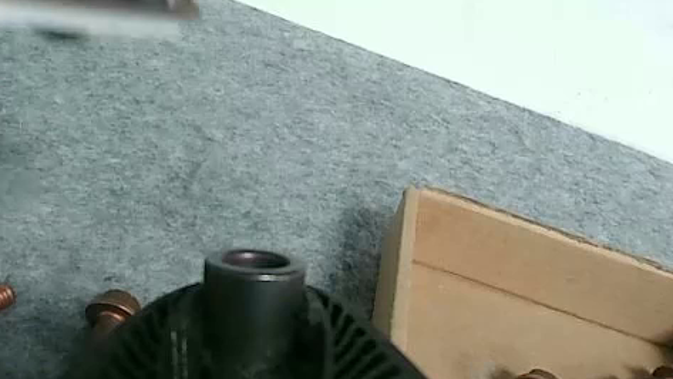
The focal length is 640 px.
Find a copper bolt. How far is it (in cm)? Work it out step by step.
Position in the image: (114, 307)
Opposite edges: (90, 325), (130, 293)
Apparent size = sqrt((130 - 90)^2 + (325 - 293)^2) = 51 px
True size: about 1.8 cm
Depth = focal length * true size / apparent size = 640 * 1.8 / 51 = 22.6 cm
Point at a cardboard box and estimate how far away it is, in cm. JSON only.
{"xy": [490, 297], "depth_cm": 29.3}
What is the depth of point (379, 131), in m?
0.380
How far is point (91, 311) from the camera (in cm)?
22.9
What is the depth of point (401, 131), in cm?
38.6
